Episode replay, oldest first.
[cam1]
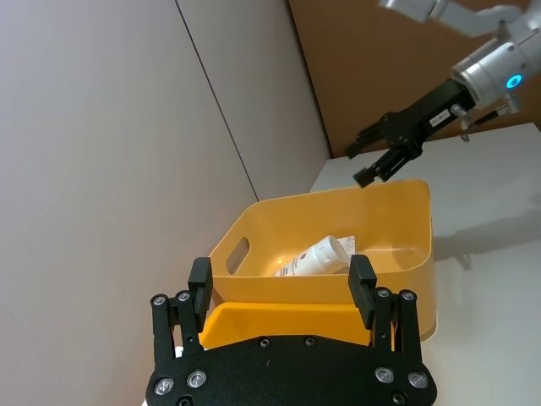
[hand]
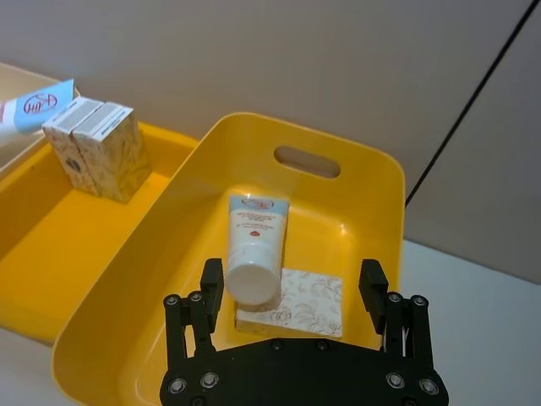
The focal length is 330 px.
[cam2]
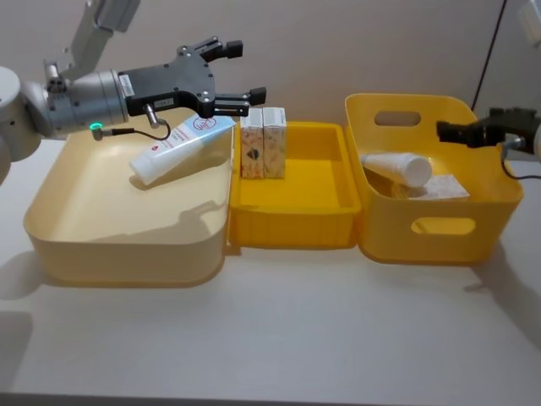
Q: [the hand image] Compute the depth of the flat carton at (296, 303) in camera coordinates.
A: 0.319m or so.
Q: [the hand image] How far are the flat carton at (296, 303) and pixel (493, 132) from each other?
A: Estimated: 0.240m.
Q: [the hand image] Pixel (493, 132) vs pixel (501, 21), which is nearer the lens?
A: Pixel (501, 21) is closer.
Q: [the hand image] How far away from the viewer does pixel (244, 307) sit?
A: 0.303m.
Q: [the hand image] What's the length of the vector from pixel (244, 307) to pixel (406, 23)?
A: Roughly 0.275m.
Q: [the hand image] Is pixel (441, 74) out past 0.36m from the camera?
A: No
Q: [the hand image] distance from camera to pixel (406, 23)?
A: The depth is 0.260m.
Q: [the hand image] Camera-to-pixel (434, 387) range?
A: Around 0.110m.
